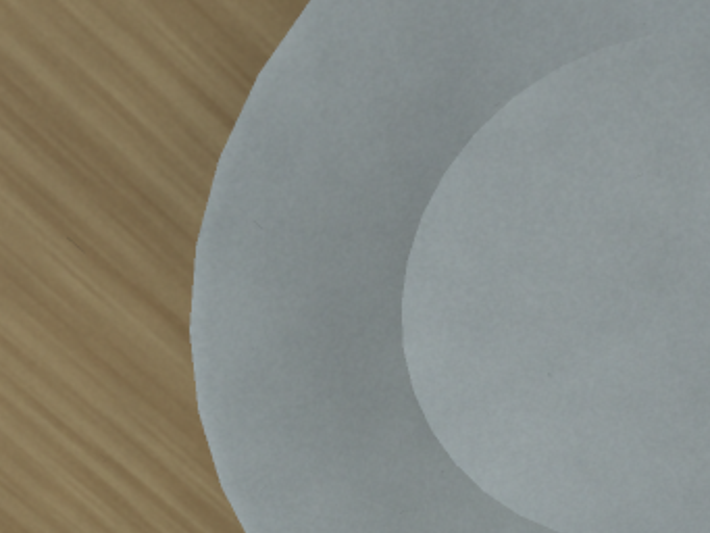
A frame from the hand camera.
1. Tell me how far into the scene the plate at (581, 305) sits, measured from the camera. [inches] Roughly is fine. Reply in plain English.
It's 9 inches away.
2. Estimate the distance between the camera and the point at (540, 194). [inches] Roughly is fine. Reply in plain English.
About 9 inches from the camera.
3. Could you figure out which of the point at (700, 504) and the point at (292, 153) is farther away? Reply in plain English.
Farther: the point at (700, 504)
